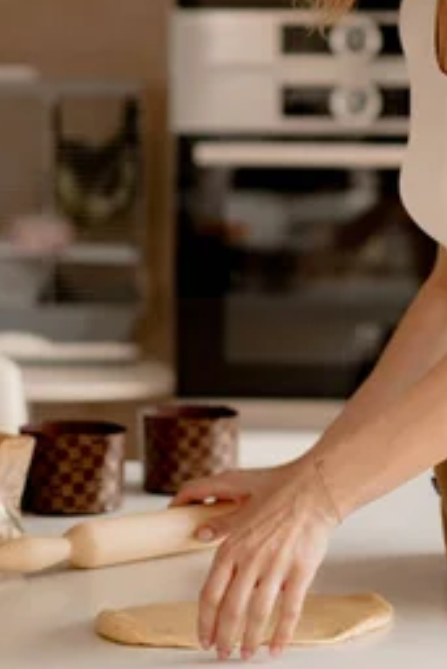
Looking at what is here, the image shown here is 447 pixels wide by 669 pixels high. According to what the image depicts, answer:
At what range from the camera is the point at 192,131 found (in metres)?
3.47

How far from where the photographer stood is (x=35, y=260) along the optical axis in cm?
426

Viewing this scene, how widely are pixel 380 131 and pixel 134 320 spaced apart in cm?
91

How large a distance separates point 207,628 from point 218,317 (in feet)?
7.04

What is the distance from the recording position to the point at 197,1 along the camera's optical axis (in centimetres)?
345

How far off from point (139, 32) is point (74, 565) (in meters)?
3.06

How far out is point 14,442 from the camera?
1.79 metres

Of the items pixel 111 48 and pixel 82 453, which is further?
pixel 111 48

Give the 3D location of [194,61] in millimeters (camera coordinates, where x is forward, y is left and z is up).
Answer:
(3449, 49, 460)

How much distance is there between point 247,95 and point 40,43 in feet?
4.35

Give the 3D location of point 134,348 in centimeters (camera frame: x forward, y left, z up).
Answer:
(410, 18, -3)

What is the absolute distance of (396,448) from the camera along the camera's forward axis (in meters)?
1.44

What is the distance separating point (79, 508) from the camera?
6.36 feet

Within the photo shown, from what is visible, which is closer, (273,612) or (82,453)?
(273,612)

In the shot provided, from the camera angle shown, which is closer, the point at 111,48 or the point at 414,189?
the point at 414,189

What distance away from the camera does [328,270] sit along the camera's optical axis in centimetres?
351

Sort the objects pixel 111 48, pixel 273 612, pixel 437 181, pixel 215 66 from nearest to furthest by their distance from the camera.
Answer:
pixel 273 612 → pixel 437 181 → pixel 215 66 → pixel 111 48

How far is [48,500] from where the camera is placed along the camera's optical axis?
1.94 m

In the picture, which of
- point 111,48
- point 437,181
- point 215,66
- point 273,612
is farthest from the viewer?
point 111,48

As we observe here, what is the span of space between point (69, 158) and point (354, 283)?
111 cm

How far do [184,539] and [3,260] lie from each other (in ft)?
8.64

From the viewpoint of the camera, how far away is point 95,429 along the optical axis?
1.97m

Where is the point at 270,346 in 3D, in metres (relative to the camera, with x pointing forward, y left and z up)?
(3.52, -0.08, -0.02)
